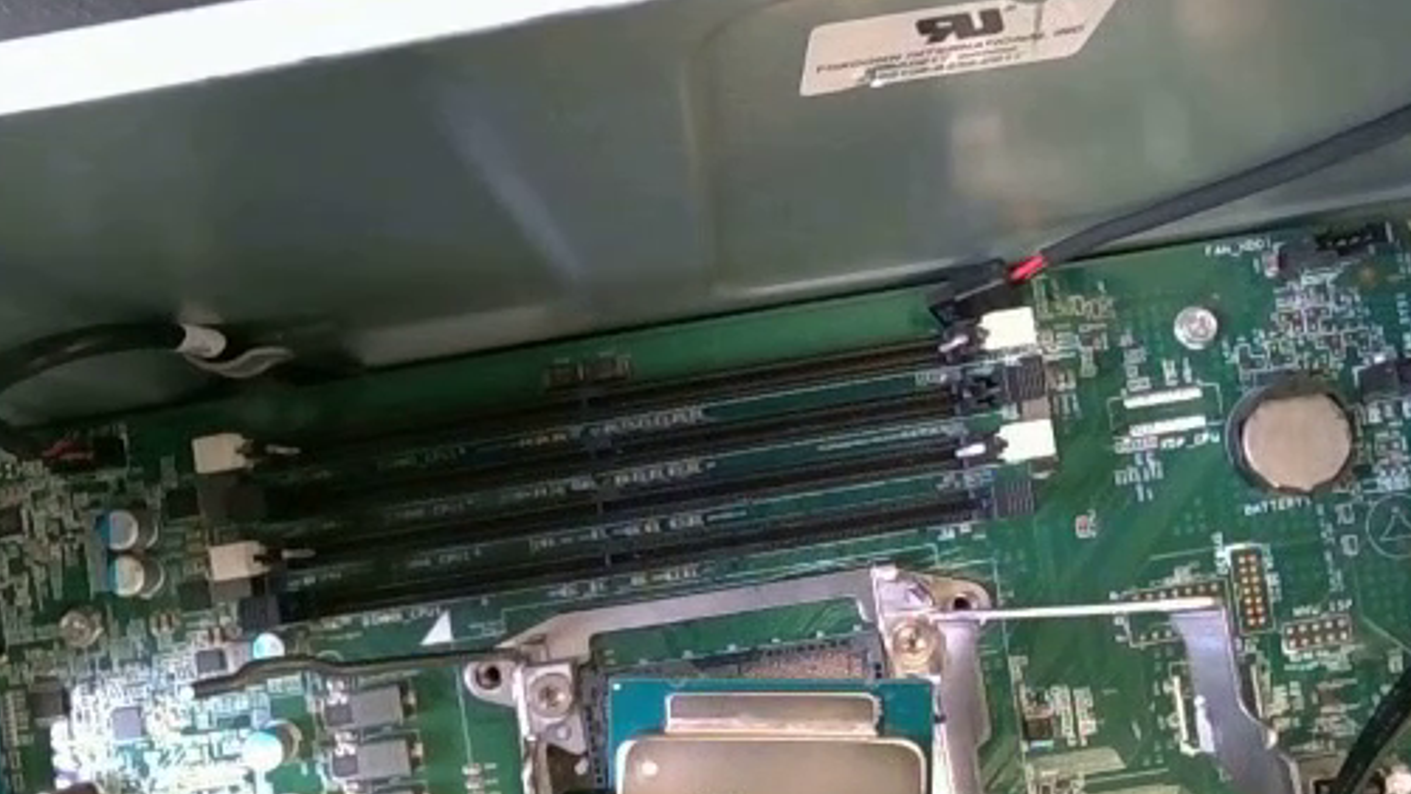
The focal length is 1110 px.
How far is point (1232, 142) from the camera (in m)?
0.160
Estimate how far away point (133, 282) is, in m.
0.160
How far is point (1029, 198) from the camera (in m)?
0.175
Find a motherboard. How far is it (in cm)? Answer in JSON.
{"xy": [283, 643], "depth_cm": 21.6}
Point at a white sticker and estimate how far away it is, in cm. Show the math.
Location: (992, 35)
Edge pixels: (808, 61), (1103, 17)
Size in the image = √((1103 − 808)² + (61 − 17)²) = 298 px
Physical size ≈ 3.0 cm
Depth = focal length × physical size / size in the image = 1110 × 3.0 / 298 = 11.2 cm
